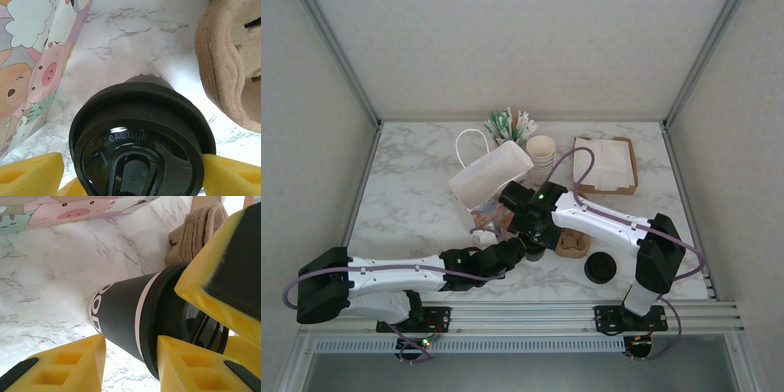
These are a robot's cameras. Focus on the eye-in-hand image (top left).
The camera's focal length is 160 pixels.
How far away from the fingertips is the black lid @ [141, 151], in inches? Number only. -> 0.8
